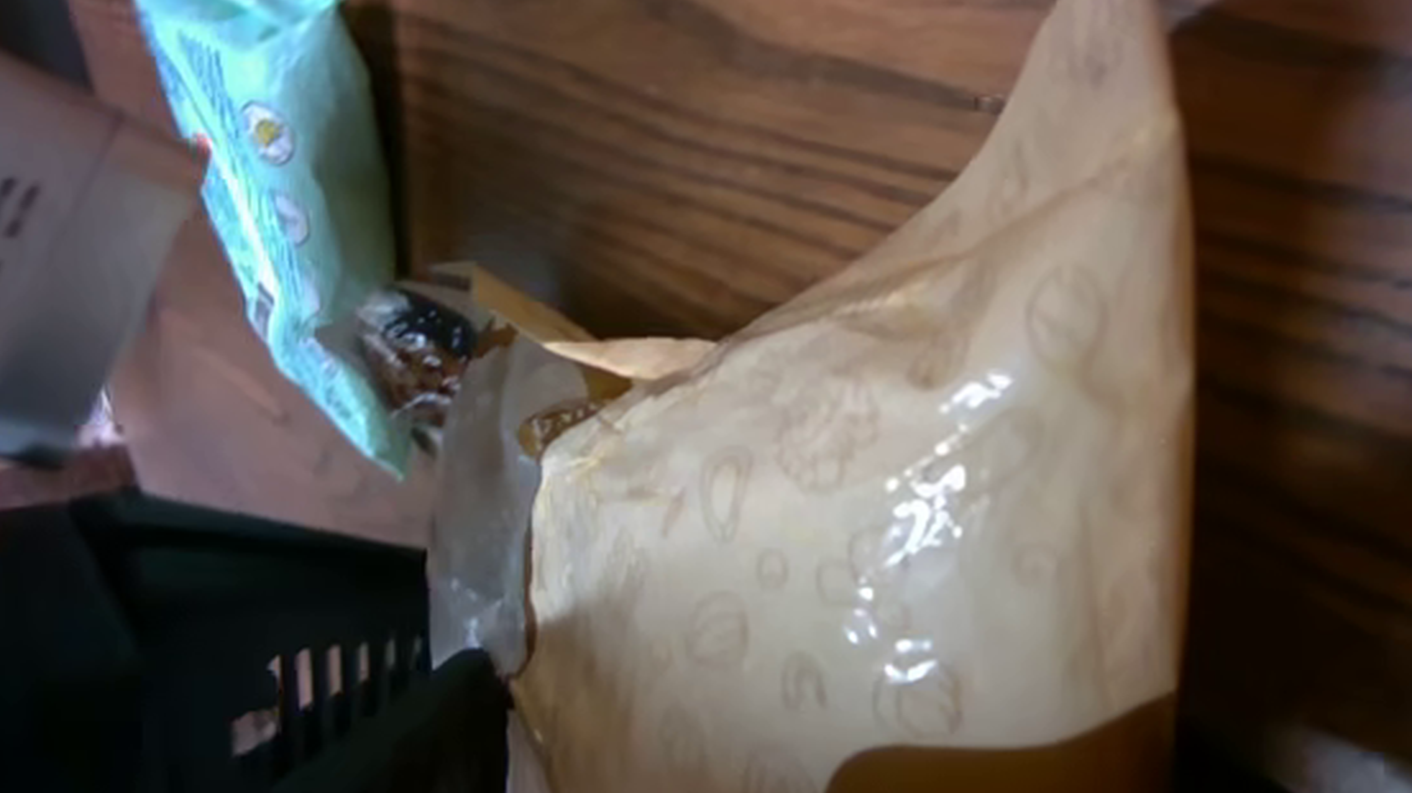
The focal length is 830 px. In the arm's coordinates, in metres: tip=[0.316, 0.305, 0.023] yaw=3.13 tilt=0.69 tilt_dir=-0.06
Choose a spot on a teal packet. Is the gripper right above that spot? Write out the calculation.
Teal packet: at (262, 72)
Spot straight below the gripper: (951, 566)
Gap right in the picture ≈ -0.149 m
Gap up in the picture ≈ 0.063 m
Picture right, in the arm's axes = (cos(yaw), sin(yaw)) = (cos(3.13), sin(3.13)) = (-1.000, 0.012)
Picture up, in the arm's axes = (-sin(yaw), cos(yaw)) = (-0.012, -1.000)
Move = gap right × picture right + gap up × picture up = -0.149 × (-1.000, 0.012) + 0.063 × (-0.012, -1.000) = (0.148, -0.065) m
Goal = tip + move = (0.316, 0.305) + (0.148, -0.065) = (0.464, 0.240) m
Length of the move = √(0.148² + (-0.065)²) = 0.162 m
Lined up (within 0.02 m)? 0.162 ≥ 0.02, so no
